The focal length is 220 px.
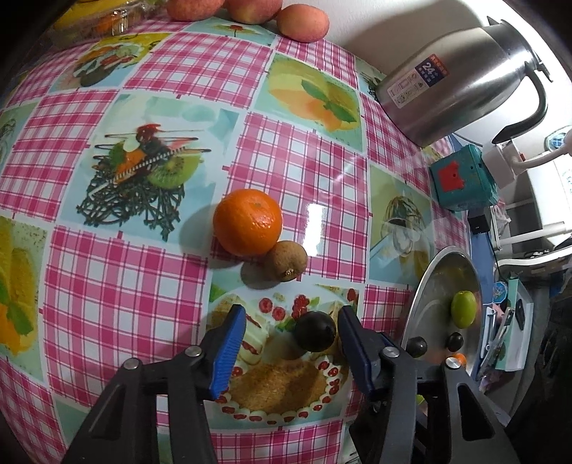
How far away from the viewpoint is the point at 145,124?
116 millimetres

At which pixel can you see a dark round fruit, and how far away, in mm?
(315, 332), 125 mm

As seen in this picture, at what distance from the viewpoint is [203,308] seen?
0.400 feet

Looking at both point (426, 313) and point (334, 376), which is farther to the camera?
point (426, 313)

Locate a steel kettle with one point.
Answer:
(454, 75)

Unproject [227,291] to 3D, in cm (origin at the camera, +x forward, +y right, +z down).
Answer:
(12.9, -3.8, 2.5)

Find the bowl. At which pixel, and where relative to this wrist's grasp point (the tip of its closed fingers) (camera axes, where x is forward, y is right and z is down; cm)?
(422, 286), offset (2.7, 11.1, -0.6)

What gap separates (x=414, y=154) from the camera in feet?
0.803

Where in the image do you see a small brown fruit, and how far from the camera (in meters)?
(286, 265), 0.122 meters

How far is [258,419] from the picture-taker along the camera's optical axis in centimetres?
12.1

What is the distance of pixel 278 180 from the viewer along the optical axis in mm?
153

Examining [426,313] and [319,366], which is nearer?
[319,366]

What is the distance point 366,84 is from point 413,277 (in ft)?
0.905

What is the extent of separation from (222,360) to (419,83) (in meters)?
0.326

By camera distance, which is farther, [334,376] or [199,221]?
[334,376]

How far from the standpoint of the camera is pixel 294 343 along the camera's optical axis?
0.142m

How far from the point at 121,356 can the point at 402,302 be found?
0.767 feet

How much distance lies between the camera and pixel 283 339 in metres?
0.139

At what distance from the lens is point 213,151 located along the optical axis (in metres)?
0.136

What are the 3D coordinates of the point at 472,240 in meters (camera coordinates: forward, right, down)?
(0.296, 0.330, -0.019)

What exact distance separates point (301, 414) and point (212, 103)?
25.4 centimetres
